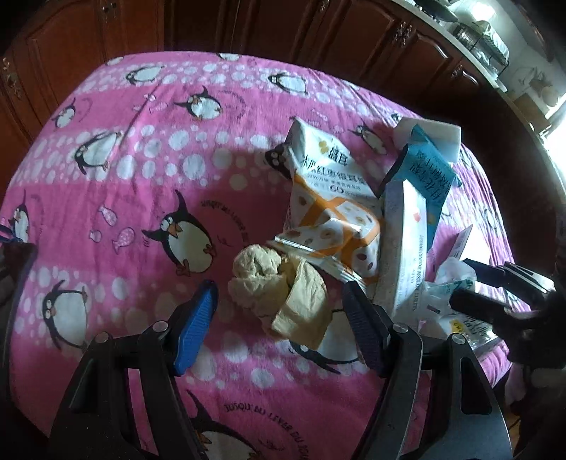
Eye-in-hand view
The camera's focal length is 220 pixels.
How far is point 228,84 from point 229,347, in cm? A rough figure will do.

About 26 centimetres

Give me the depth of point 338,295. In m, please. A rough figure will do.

About 0.15 metres

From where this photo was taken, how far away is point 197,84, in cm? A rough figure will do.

About 19 centimetres

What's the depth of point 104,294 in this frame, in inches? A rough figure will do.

About 4 inches

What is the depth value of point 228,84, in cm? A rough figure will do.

About 20 centimetres

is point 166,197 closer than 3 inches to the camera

No

